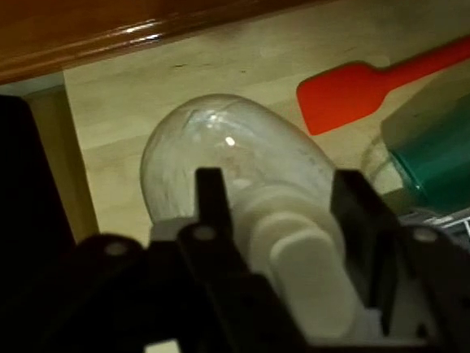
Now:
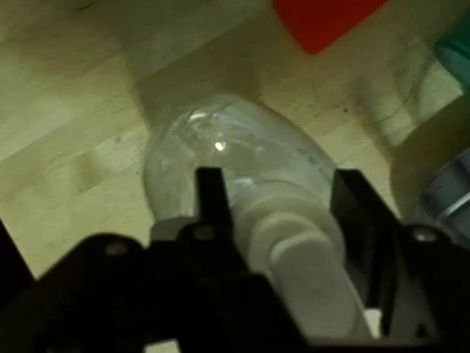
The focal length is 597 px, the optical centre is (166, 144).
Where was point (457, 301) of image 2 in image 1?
on the gripper
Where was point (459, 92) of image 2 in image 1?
[400, 185]
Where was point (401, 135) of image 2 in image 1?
hidden
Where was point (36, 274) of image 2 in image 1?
[99, 223]
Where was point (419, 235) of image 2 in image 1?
on the gripper
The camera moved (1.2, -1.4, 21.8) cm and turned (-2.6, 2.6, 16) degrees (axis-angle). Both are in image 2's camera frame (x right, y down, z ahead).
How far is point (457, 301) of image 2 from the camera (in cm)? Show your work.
In image 1: it moves with the camera, so can't triangulate
Depth by eye ≈ 9.7 cm
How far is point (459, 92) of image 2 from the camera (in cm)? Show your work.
In image 1: (400, 185)
Lens distortion: small
Without the rotation = (400, 185) rotated by (2.6, -2.6, -16) degrees = (368, 96)
Shift in x = 368 - 459 = -91 px
Pixels from centre = 368 - 166 = 202 px
Depth = (focal length * move right - pixels from centre * move ahead) / shift = (597 * 1.2 - 202 * 21.8) / (-91) = (716.4 - 4403.6) / (-91) = -3687.2 / (-91) = 40.5 cm
